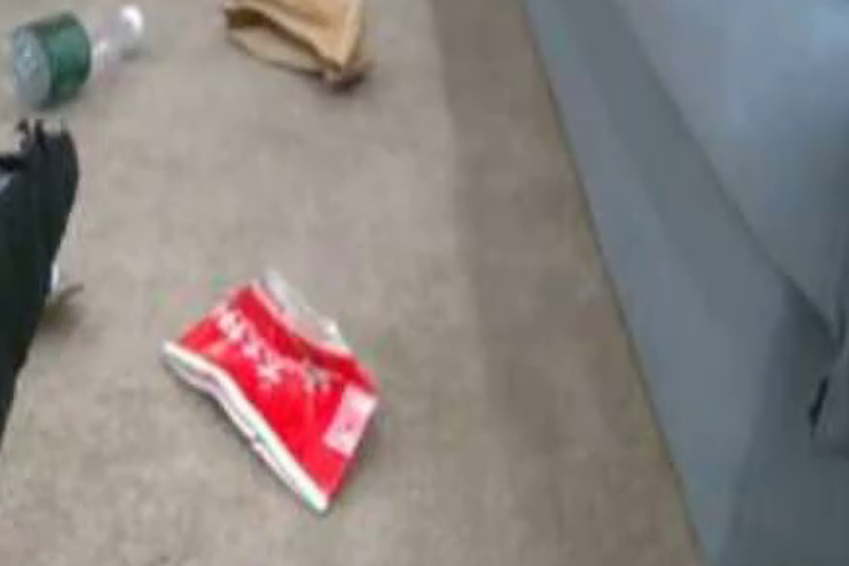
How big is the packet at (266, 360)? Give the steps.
Real size ≈ 15.4 cm
Edges: (214, 307), (358, 455)
Apparent size = √((358 - 214)² + (455 - 307)²) = 206 px
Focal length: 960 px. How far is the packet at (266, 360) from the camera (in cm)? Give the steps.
Distance from the camera = focal length × real size / apparent size = 960 × 15.4 / 206 = 71.8 cm
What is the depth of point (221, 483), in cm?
63.8
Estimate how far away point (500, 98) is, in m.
1.076
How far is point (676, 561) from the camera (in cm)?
62.4
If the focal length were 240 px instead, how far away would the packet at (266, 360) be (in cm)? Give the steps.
Distance from the camera = focal length × real size / apparent size = 240 × 15.4 / 206 = 17.9 cm
